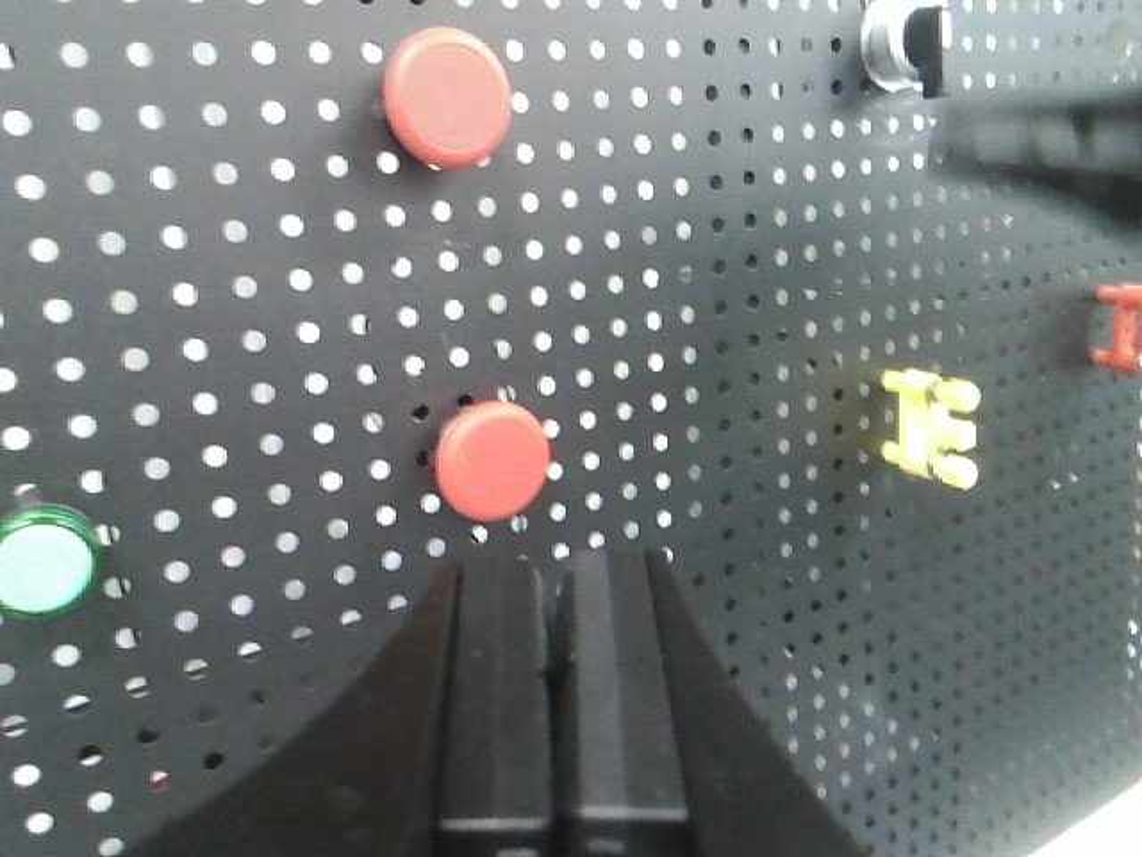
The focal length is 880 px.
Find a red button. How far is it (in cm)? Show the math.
Location: (446, 81)
Edges: (384, 97), (511, 97)
Size in the image = 511 - 384 = 127 px
True size: about 3.8 cm
Distance from the camera = focal length * true size / size in the image = 880 * 3.8 / 127 = 26.3 cm
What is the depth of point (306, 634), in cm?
28.3
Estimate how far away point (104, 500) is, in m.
0.249
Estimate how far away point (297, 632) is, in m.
0.282
